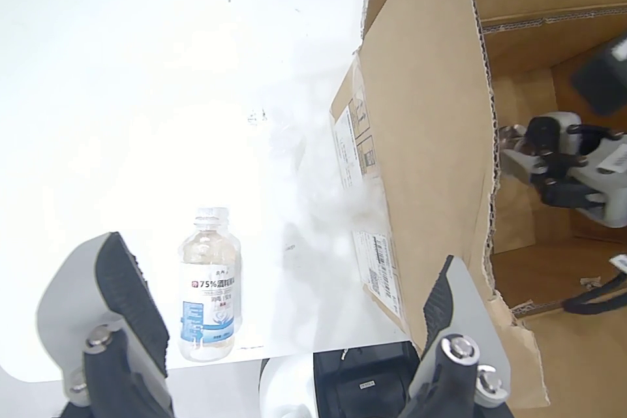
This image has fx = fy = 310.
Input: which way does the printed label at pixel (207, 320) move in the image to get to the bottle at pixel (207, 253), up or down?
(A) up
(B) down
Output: A
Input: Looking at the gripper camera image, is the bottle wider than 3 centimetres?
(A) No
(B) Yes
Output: B
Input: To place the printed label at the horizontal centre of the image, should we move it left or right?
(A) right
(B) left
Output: A
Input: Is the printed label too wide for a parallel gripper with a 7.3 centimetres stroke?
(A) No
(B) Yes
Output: A
